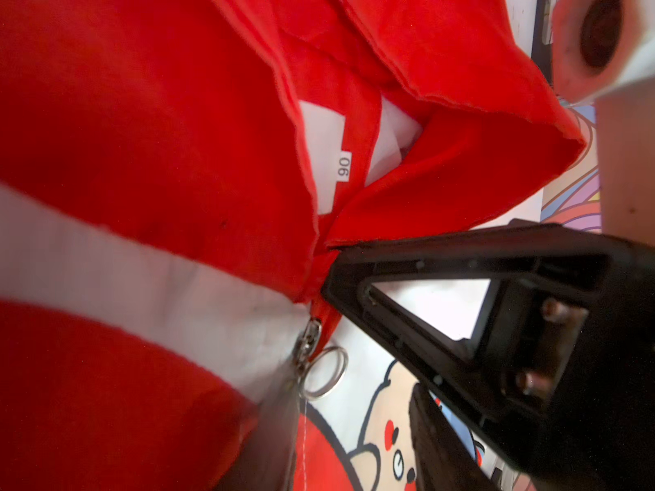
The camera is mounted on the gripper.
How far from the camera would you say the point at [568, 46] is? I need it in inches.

2.7

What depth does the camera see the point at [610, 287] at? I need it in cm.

6.4

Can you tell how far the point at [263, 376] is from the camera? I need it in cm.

8.8

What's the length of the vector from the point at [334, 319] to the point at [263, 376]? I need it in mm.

33

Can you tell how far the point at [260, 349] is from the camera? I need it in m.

0.086

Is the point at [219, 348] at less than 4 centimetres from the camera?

No.

